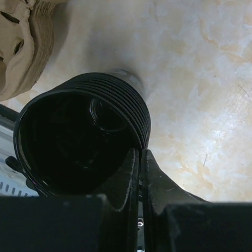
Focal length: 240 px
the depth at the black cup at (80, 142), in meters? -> 0.209 m
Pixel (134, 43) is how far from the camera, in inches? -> 10.3 in
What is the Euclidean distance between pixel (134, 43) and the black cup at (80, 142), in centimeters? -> 12.8 cm
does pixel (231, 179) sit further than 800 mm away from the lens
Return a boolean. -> false
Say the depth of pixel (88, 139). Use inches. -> 8.5 in
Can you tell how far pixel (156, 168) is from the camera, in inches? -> 4.3 in
